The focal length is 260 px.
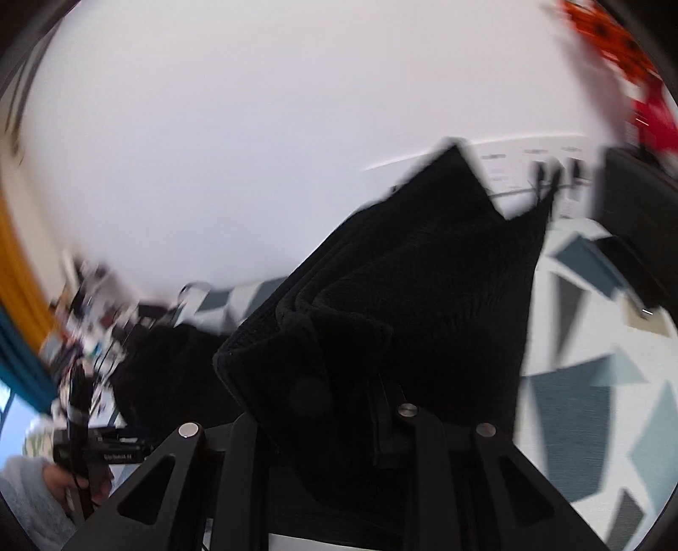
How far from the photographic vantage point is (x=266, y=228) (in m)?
0.471

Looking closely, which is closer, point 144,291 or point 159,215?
point 159,215

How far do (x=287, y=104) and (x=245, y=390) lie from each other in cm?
39.3

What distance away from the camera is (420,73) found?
0.826 ft

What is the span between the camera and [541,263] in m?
0.267

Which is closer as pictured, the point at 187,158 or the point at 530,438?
the point at 530,438

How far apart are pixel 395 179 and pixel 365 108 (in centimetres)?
12.0

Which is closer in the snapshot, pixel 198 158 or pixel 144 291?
pixel 198 158

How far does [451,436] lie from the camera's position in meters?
0.064

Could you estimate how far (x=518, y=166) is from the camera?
0.302 meters

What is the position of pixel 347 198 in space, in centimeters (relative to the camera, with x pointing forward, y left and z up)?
(40.8, -1.6, 14.7)

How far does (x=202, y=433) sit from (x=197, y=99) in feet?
1.591

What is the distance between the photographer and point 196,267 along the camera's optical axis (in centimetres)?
56.6

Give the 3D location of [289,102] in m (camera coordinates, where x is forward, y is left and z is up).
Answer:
(0.311, 0.072, 0.277)

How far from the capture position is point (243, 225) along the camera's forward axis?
0.474 meters

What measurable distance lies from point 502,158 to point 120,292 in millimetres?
1080

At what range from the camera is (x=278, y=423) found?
6.8cm
